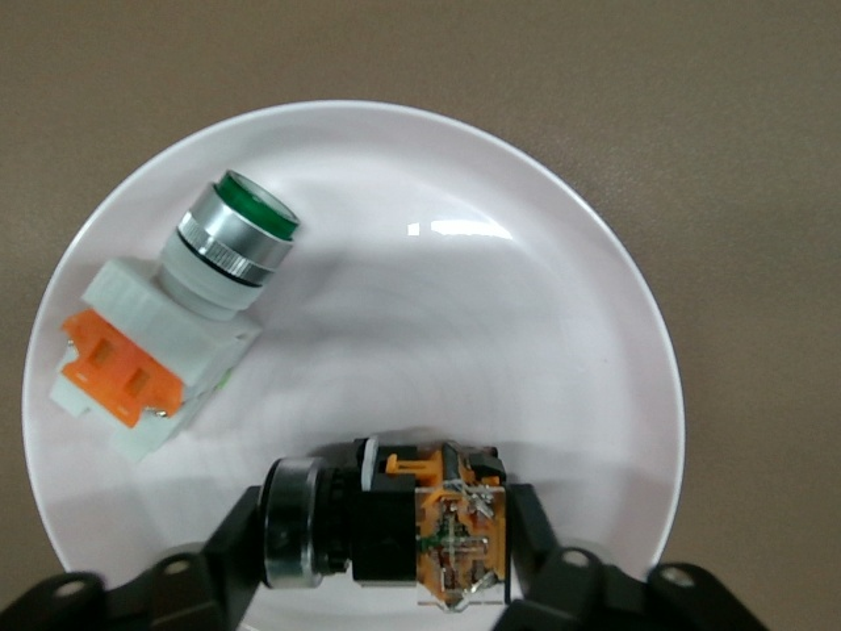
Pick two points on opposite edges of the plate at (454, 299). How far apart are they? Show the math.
Physical span ≈ 17.3 cm
Edges: (30, 346), (666, 335)
Span in the image = √((666 − 30)² + (346 − 335)²) = 636 px
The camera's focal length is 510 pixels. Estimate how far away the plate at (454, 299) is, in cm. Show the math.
Depth = focal length × physical span ÷ span in the image = 510 × 17.3 ÷ 636 = 13.9 cm
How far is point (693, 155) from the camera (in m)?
0.144
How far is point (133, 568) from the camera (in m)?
0.160
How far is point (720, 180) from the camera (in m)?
0.144
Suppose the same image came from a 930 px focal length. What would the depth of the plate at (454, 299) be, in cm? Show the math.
Depth = focal length × physical span ÷ span in the image = 930 × 17.3 ÷ 636 = 25.3 cm
